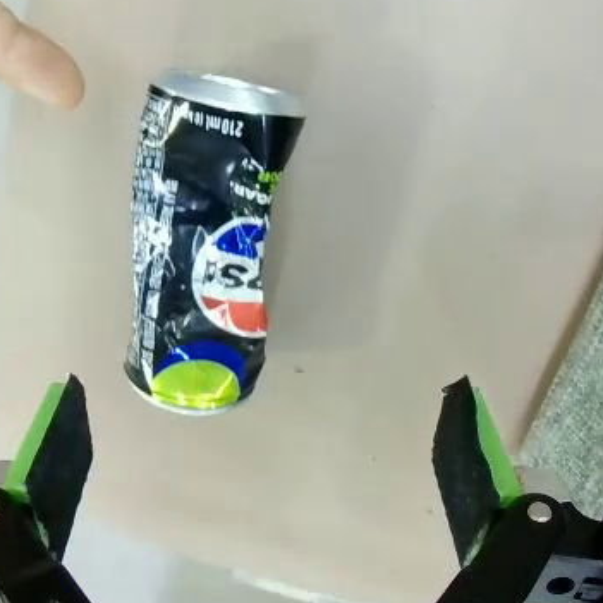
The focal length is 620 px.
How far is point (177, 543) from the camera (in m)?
0.298
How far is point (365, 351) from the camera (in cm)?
24.5
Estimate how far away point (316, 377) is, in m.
0.253
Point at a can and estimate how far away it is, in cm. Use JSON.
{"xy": [219, 136], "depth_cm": 18.2}
